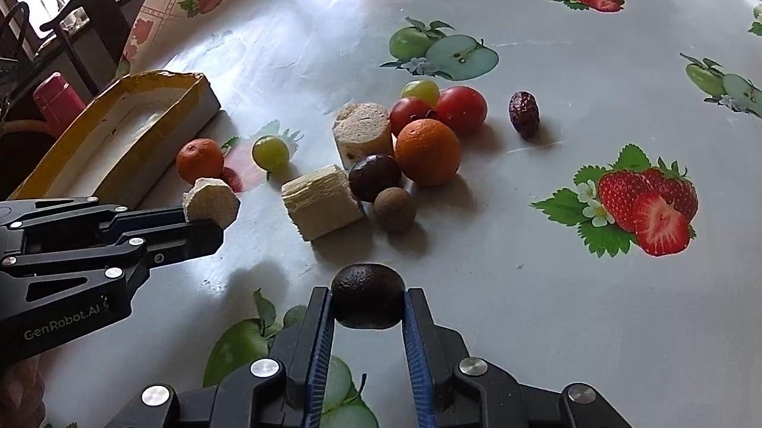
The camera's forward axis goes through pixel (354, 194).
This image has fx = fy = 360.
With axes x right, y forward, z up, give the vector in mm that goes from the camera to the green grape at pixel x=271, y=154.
[-61, 231, 34]

